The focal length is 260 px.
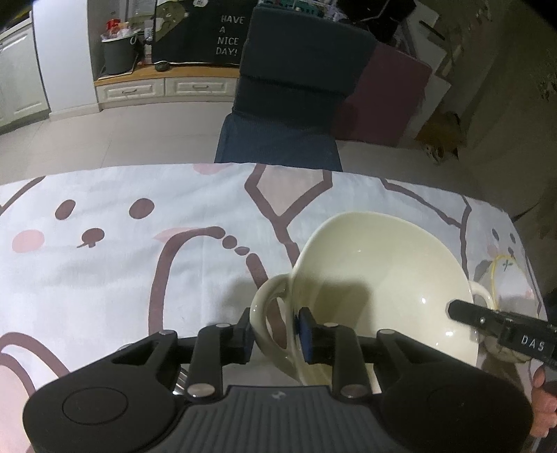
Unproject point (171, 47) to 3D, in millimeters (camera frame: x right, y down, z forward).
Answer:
(-666, -1287, 1138)

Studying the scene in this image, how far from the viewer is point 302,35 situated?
0.541 m

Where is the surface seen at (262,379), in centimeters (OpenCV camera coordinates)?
(-1.1, 8.9, 17.1)

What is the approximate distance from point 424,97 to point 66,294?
2333 mm

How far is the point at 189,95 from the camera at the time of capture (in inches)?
55.82

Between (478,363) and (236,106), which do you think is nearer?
(478,363)

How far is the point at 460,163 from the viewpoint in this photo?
208.6cm

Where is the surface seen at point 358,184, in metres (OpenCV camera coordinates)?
(0.094, -0.083, 0.289)

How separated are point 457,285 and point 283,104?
2.655ft

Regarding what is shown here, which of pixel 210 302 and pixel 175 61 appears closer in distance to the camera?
pixel 210 302

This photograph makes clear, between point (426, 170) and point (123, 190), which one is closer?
point (123, 190)

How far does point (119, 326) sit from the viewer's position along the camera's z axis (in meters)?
0.163

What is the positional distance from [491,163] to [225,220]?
106.81 inches

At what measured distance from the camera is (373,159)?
161.8 centimetres

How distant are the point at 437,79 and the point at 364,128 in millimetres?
811

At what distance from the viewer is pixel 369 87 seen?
4.255 ft

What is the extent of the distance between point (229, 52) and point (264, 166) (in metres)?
1.555

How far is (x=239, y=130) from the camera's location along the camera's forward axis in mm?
766

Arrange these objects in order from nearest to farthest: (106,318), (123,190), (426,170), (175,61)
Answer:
(106,318), (123,190), (175,61), (426,170)

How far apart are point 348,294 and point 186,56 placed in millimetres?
1761

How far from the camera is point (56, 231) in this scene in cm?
17.9

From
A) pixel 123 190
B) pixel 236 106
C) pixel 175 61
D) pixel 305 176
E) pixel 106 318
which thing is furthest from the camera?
pixel 175 61

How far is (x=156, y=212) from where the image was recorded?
8.38 inches
